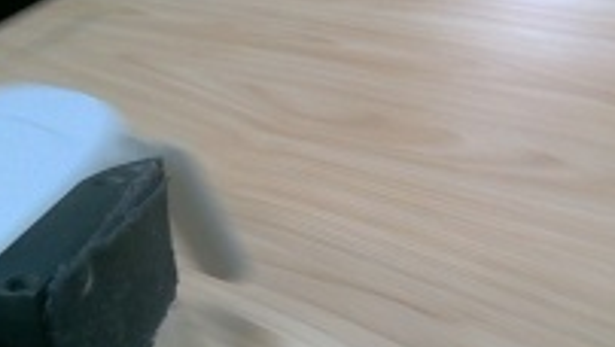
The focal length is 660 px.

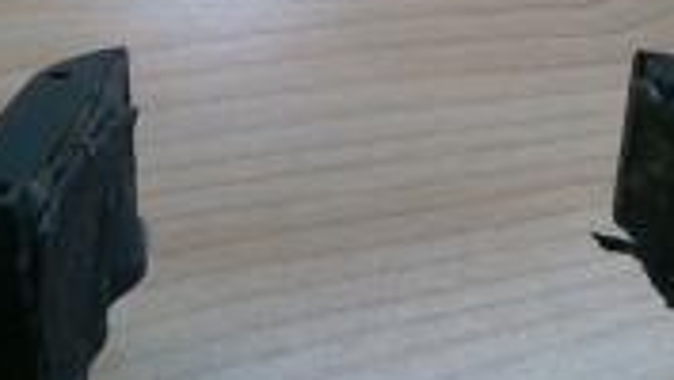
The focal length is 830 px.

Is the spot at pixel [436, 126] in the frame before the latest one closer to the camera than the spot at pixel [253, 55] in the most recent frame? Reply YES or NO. NO
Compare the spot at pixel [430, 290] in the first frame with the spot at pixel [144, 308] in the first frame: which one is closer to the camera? the spot at pixel [144, 308] in the first frame
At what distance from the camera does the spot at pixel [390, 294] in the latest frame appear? roughly 0.138 metres
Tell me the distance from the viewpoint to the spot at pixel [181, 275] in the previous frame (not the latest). roughly 0.279 metres
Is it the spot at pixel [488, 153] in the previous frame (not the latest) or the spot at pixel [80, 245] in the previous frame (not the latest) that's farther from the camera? the spot at pixel [488, 153] in the previous frame (not the latest)
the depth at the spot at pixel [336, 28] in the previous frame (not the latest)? roughly 0.419 metres
